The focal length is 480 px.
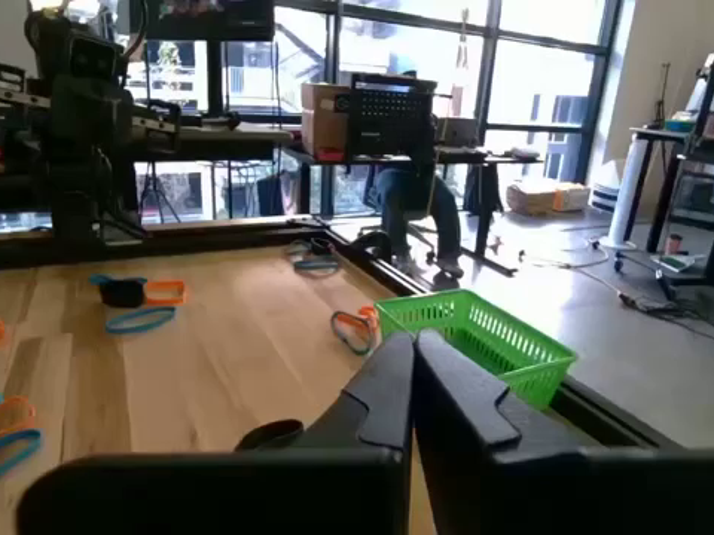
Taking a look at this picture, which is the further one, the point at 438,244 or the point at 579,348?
the point at 438,244

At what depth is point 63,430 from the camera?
13.77 inches

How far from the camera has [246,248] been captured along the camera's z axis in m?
0.768

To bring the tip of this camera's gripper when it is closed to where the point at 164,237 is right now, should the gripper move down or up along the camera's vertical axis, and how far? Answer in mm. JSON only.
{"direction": "up", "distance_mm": 66}

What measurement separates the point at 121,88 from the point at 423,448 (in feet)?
1.820

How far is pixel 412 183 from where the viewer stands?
2898 mm

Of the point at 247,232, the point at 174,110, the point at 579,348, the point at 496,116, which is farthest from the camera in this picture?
the point at 496,116

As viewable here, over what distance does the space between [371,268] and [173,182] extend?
2.903 meters

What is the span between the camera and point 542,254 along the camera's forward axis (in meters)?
3.598

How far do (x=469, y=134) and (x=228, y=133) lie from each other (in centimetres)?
232.1

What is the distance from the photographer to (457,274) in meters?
3.101

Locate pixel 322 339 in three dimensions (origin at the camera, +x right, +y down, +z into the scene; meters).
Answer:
(-0.035, 0.074, 0.500)

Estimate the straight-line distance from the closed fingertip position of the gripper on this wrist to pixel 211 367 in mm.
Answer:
369

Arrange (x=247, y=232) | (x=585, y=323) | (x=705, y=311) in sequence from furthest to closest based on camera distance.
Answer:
(x=705, y=311), (x=585, y=323), (x=247, y=232)

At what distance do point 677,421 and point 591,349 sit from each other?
542mm

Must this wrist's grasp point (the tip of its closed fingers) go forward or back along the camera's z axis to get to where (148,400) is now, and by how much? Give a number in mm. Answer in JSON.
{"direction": "forward", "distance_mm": 280}

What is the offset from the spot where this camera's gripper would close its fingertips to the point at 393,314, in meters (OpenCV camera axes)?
(0.021, 0.026, 0.352)

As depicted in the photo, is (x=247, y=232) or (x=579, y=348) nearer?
(x=247, y=232)

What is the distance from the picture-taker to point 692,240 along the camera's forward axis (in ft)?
11.442

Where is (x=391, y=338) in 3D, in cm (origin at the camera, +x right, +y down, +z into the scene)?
(0.7, 1.4, 9.7)

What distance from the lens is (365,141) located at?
247.0cm

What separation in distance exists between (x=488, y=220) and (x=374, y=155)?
136.7 cm

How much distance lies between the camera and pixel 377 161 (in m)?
2.524

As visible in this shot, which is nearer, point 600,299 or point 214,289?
point 214,289

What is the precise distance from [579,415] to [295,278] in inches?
15.60

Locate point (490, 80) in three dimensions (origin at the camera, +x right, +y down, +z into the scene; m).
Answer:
(1.242, -1.738, 4.443)

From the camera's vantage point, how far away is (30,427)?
351 millimetres
